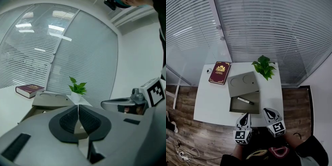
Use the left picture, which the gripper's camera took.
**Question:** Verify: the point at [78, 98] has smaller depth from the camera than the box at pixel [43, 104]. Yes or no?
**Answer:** No.

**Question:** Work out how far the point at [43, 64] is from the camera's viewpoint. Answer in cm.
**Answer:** 43.8 cm.

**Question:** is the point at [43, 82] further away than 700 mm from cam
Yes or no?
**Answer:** No.

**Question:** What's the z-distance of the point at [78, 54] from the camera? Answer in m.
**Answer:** 0.591 m.

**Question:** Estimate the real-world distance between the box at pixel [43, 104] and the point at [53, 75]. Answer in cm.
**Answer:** 39.1 cm.

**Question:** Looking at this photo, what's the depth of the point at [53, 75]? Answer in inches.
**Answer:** 19.8 in.

